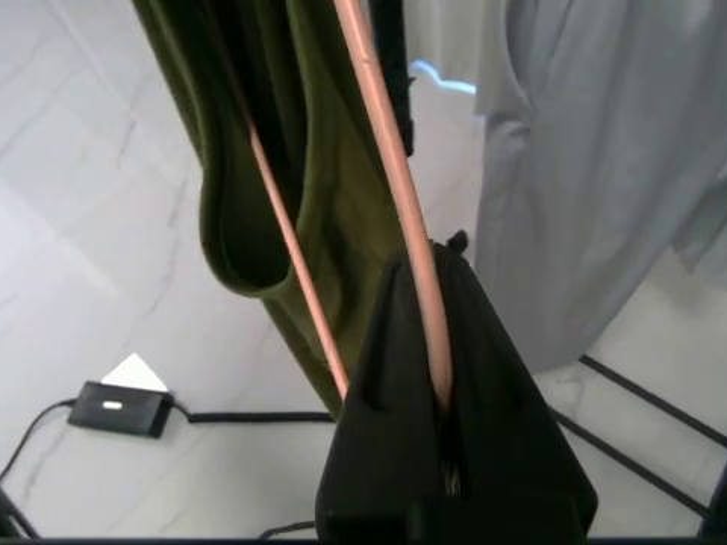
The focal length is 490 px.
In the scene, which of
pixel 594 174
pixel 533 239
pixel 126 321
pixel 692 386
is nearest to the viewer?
pixel 594 174

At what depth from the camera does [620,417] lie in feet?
3.23

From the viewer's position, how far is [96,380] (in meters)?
1.18

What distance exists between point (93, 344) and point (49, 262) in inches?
13.44

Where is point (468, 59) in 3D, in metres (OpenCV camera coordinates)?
(0.320, -0.644, 1.468)

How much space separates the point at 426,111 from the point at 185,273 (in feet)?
2.92

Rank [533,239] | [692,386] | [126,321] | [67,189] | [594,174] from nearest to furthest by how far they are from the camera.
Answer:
1. [594,174]
2. [533,239]
3. [692,386]
4. [126,321]
5. [67,189]

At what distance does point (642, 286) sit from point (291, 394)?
85.3cm

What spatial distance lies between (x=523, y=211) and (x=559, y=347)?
342 mm

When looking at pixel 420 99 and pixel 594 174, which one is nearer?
pixel 594 174

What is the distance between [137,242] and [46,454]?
1.926 feet

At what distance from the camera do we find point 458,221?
51.73 inches

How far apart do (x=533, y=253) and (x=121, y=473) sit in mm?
960

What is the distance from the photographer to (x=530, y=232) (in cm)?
60.1

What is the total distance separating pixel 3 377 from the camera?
1.21 m

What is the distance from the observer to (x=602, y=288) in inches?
26.49

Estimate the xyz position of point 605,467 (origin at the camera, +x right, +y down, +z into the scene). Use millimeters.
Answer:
(475, 382, 939)

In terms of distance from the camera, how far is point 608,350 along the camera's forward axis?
105.7 centimetres

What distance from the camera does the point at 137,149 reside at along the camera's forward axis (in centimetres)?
165.8

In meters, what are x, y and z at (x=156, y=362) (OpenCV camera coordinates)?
(-0.496, 0.217, 1.194)

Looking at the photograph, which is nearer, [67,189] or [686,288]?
[686,288]

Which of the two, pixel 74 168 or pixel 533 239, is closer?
pixel 533 239

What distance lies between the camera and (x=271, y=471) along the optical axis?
3.353 feet
